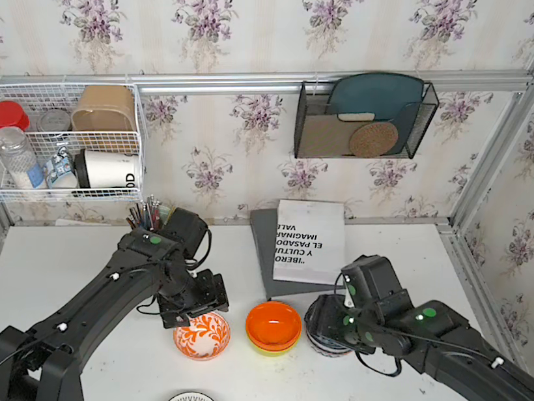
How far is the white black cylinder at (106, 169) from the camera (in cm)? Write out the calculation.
Real span ≈ 12.3 cm
Endpoints: (73, 169), (138, 169)
Apparent span = 138 - 73 = 65 px
Focal length ≈ 480 px
Depth = focal length · real span / apparent span = 480 · 12.3 / 65 = 90.8 cm
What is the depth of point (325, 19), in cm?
90.8
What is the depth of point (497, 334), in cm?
104.6
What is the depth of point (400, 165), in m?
1.16
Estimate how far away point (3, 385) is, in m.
0.50
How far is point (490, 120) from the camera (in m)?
1.05
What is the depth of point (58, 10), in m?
0.88
